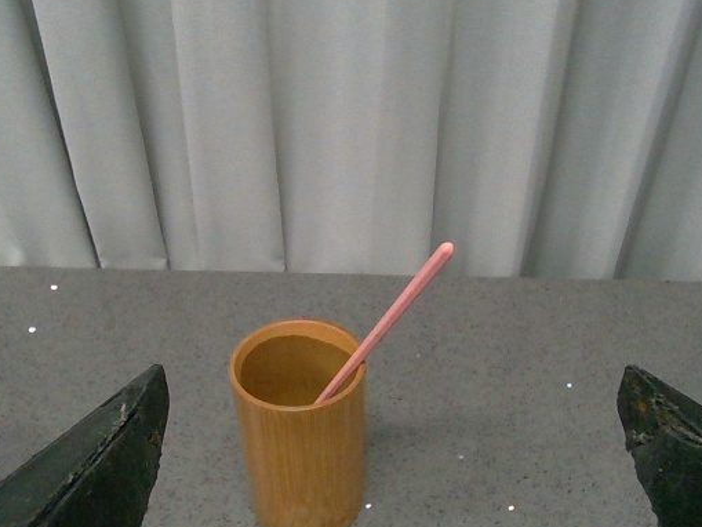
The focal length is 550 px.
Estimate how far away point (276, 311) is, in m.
0.57
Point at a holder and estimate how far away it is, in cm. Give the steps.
Location: (298, 432)
Edges: (243, 443), (365, 420)
Apparent size = sqrt((365 - 243)**2 + (443 - 420)**2) = 124 px
True size ~ 7.4 cm
Distance from the camera = focal length * true size / apparent size = 550 * 7.4 / 124 = 32.8 cm
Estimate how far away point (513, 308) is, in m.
0.58
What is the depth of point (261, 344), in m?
0.35
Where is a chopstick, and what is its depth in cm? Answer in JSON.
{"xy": [390, 317], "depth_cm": 30.0}
